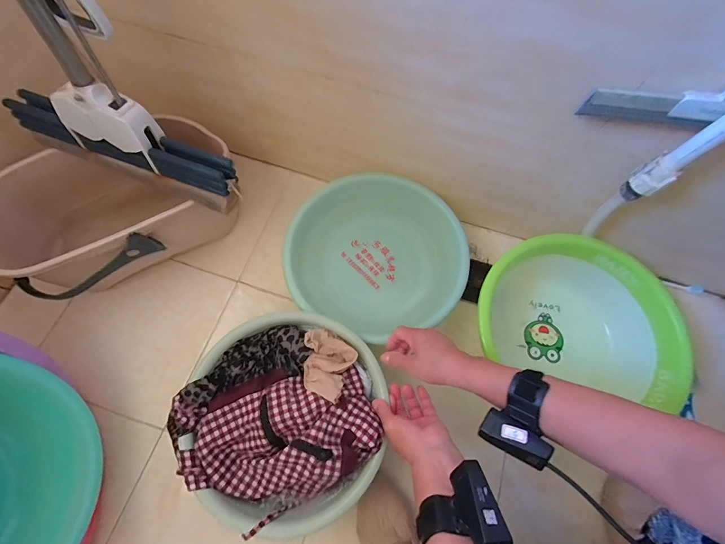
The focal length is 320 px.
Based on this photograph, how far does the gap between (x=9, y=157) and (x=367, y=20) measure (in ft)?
2.211

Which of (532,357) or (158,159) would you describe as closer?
(158,159)

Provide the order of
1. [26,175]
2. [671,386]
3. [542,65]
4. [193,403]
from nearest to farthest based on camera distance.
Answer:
1. [542,65]
2. [193,403]
3. [671,386]
4. [26,175]

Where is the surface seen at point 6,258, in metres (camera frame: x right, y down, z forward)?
(-0.648, -0.025, 0.590)

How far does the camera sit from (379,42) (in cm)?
44.6

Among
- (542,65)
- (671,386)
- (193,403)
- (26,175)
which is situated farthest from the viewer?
(26,175)

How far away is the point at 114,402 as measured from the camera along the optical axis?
1.977 ft

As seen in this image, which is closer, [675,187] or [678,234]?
[675,187]

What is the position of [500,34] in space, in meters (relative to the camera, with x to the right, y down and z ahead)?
(0.167, -0.287, 0.391)

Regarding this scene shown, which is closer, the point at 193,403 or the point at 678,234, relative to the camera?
the point at 193,403

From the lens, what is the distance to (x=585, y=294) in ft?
2.152

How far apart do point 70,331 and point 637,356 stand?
1.089 meters

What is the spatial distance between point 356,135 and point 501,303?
0.461m

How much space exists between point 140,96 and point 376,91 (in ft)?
1.716

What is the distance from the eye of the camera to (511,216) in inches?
26.88

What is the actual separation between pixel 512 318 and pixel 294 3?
2.187 feet

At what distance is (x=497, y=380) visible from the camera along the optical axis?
393mm

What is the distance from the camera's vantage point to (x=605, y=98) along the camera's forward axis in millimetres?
415

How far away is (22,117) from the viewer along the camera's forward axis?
1.755ft

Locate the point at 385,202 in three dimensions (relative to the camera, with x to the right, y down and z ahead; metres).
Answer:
(0.048, -0.147, 0.691)

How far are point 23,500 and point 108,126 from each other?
0.582 meters

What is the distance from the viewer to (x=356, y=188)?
0.679 metres

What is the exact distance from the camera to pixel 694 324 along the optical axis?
0.694 meters
